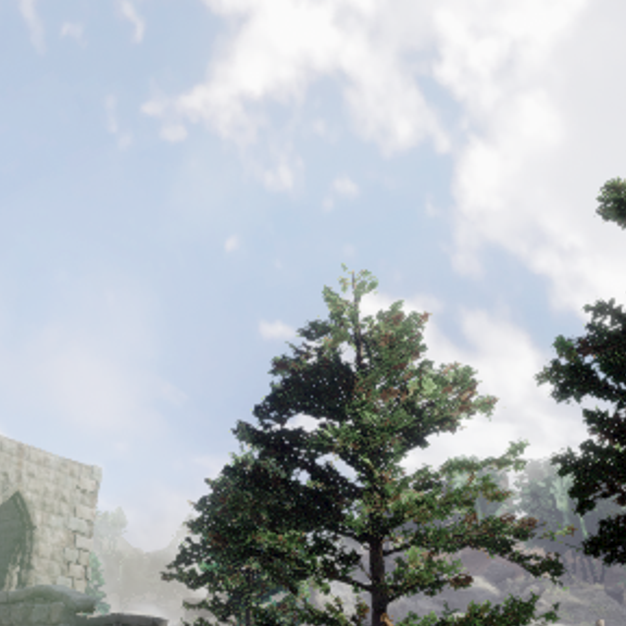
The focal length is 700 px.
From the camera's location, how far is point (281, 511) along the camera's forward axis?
15018 millimetres

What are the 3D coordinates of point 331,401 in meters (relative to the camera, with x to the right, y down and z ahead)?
(0.21, 1.90, 15.78)

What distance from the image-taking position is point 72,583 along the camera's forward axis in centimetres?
1986

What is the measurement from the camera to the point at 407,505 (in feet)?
42.8

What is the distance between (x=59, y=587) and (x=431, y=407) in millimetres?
8648

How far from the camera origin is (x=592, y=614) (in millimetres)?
66647

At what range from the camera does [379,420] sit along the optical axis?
43.0 ft

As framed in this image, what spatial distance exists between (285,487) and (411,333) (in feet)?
13.4

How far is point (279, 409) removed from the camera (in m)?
14.8

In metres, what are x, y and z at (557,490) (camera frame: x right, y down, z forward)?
(22.44, 17.01, 76.23)

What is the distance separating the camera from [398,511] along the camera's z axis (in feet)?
43.4

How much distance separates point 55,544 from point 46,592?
660cm

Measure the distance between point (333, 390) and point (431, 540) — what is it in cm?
337

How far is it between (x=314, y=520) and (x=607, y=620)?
59.9m

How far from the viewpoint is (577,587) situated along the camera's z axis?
72537 millimetres

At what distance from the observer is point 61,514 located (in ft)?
66.4

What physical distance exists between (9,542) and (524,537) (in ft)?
55.3

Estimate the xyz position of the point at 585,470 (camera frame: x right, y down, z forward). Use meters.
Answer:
(2.32, 1.39, 7.06)
